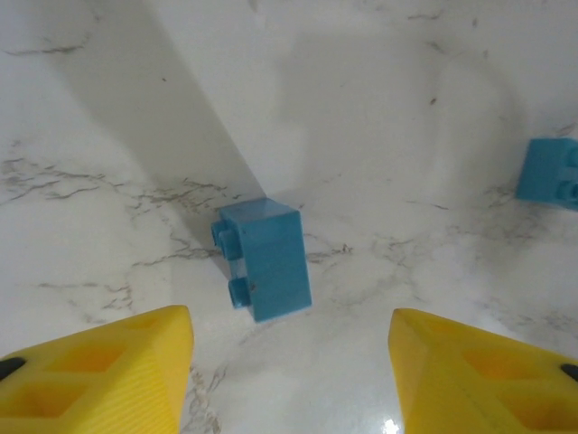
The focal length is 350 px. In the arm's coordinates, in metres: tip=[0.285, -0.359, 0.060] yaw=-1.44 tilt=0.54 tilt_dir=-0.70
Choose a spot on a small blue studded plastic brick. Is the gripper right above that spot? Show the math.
Small blue studded plastic brick: pixel (264, 259)
Going straight down, the gripper lands at: (273, 306)
Offset right in the image ~ -0.003 m
Offset up in the image ~ 0.016 m
Image right, in the arm's axes = (cos(yaw), sin(yaw)) = (cos(-1.44), sin(-1.44)) = (0.130, -0.991)
Image up, in the arm's axes = (-sin(yaw), cos(yaw)) = (0.991, 0.130)
Move = offset right * image right + offset up * image up = -0.003 * (0.130, -0.991) + 0.016 * (0.991, 0.130) = (0.015, 0.005) m
Goal = tip + move = (0.285, -0.359) + (0.015, 0.005) = (0.300, -0.354) m
Distance to move = sqrt(0.015**2 + 0.005**2) = 0.016 m
Lined up (within 0.02 m)? 0.016 < 0.02, so yes
